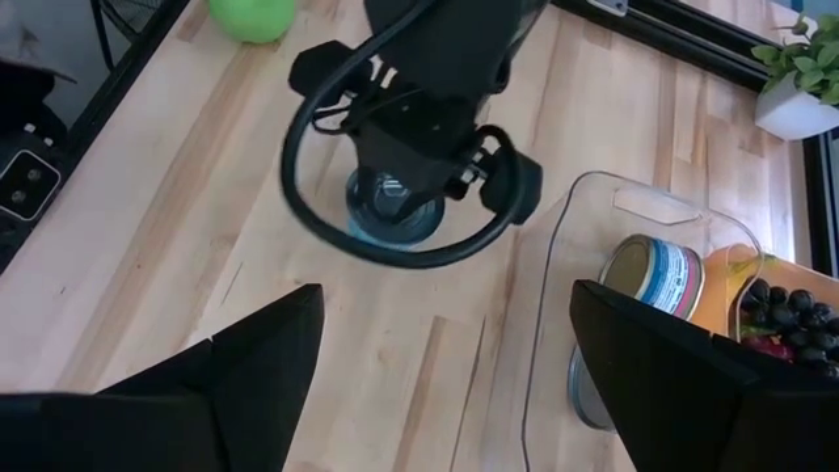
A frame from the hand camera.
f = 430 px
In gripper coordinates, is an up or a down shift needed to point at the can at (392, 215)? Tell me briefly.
The gripper should go down.
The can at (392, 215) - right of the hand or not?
No
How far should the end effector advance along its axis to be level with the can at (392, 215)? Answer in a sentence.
Projected onto the approach axis, the distance from the fingertips to the can at (392, 215) comes to 22.8 centimetres.
